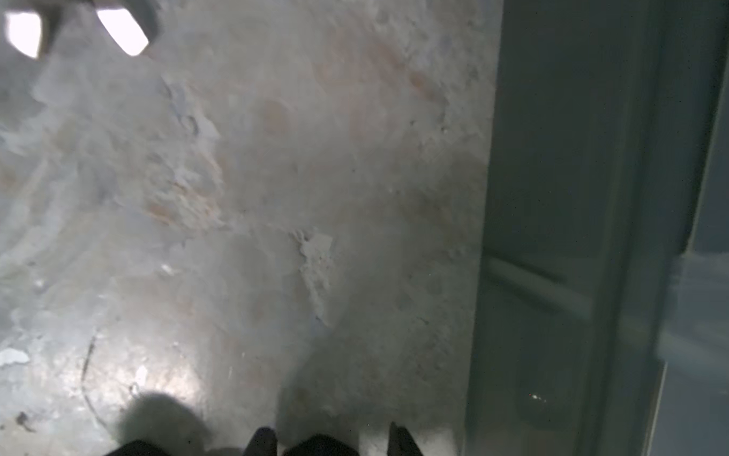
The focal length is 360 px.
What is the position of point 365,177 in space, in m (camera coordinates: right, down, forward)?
(0.000, -0.012, 0.095)

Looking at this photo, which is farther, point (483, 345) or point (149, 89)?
point (483, 345)

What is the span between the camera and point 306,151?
90mm

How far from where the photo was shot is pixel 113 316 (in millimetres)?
84

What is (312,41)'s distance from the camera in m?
0.087

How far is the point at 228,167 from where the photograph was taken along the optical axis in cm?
8.6

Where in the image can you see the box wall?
(580,202)

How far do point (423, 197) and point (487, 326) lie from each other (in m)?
0.037

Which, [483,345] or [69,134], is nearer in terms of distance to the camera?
[69,134]

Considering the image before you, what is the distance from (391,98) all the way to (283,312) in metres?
0.059

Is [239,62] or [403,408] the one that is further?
[403,408]

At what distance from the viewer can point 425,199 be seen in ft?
0.327

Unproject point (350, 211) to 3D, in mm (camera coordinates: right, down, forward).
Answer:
(-4, -4, 95)

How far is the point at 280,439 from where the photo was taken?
0.099 m

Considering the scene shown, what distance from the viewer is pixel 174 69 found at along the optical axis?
0.080 metres

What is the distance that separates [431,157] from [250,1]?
56 millimetres

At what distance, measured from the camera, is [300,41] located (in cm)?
8.6

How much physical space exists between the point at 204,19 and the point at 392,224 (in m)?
0.065
